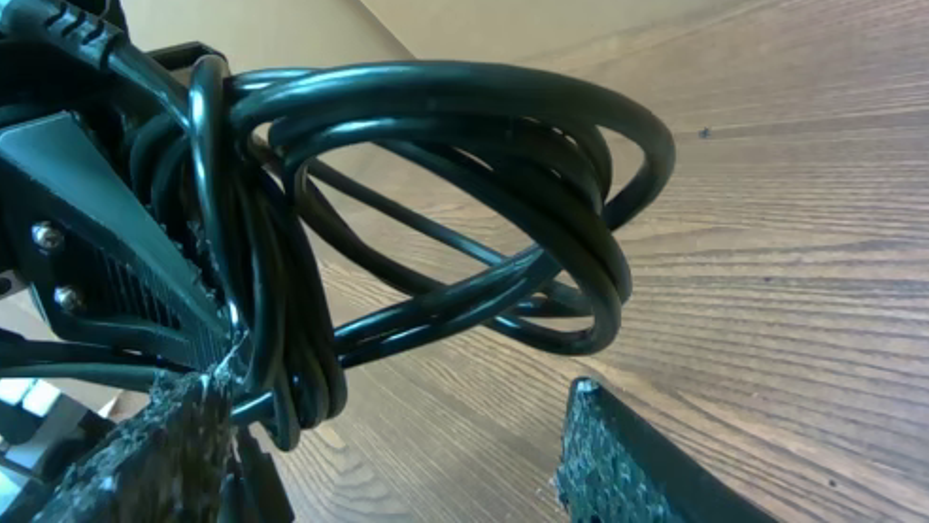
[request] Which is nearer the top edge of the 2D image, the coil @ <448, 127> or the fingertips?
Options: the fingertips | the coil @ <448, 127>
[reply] the coil @ <448, 127>
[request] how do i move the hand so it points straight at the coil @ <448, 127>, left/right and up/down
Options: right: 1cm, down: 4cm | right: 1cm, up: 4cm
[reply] right: 1cm, up: 4cm
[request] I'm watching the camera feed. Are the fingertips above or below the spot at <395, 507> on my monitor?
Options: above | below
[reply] above
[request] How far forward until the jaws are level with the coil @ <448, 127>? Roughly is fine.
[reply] 1cm
